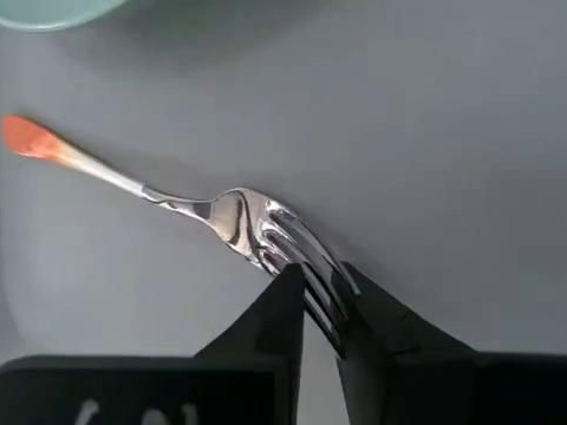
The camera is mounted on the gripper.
I'd like to know the distance between point (241,185) and the fork seen at (214,213).

Estimated: 0.014 meters.

Farther one, the fork seen at (214,213) or point (525,83)?

the fork seen at (214,213)

Does point (275,337) fall at a range of less than 0.11 meters from the camera?

Yep

Along the viewing direction, how far away is point (169,299)?

Looks like 0.146 meters.

Where along the depth axis is point (62,308), counting from the camera?

0.184 meters, roughly.

Depth estimate for point (241,185), please.

Estimated at 0.120 meters.

What depth does the camera see point (170,341) at?

Maybe 0.151 meters.

